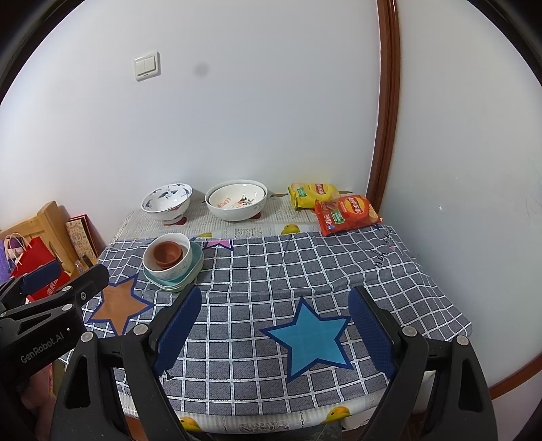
Distance from camera: which is greater, point x=269, y=267 or point x=287, y=367? Answer in JSON.

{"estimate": "point x=269, y=267"}

Distance from camera: which is greater, point x=400, y=75 or point x=360, y=167? Answer in JSON.

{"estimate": "point x=360, y=167"}

Distance of point x=287, y=367 relative to point x=400, y=75 (meters)? Answer in JSON.

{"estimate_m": 0.890}

Distance of point x=257, y=66 from the lens (meters)? Answer in JSON.

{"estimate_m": 0.495}

0.23 meters — is point x=331, y=269 closer than that to the camera? Answer in JSON.

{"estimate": false}

Calculate the distance from point x=269, y=267 to point x=331, y=269. [meters] Answer in JSON.

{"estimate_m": 0.145}

Give the 3D distance separating point x=360, y=167 and point x=256, y=53. [meters] Answer in JSON.

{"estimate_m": 0.569}

Distance of point x=256, y=53 from the lens (meters)? Answer in JSON.

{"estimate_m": 0.466}

